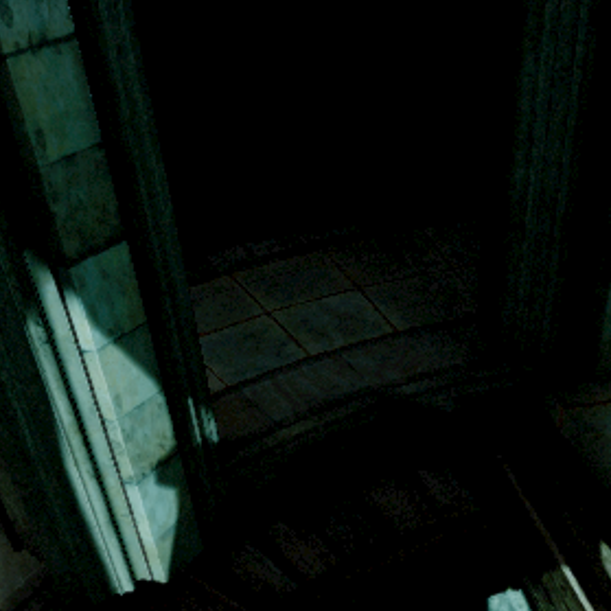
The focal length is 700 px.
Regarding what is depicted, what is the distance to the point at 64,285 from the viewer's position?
2.91 metres

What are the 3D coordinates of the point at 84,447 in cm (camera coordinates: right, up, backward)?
(-108, -69, -320)

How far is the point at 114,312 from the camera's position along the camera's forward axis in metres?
3.08

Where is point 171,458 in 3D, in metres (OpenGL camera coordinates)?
(-0.72, -0.81, -3.55)

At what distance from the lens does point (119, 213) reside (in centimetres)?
302

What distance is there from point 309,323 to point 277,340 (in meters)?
0.37

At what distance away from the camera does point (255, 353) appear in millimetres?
5826

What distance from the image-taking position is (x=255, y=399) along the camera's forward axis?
5.21 meters

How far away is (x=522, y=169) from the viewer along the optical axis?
15.3 feet

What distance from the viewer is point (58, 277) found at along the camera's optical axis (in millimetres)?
2893

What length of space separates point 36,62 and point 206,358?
3.50 m

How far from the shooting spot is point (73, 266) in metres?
2.86

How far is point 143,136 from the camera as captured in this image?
3318 millimetres

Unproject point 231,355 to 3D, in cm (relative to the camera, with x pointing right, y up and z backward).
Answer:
(-65, -44, -584)
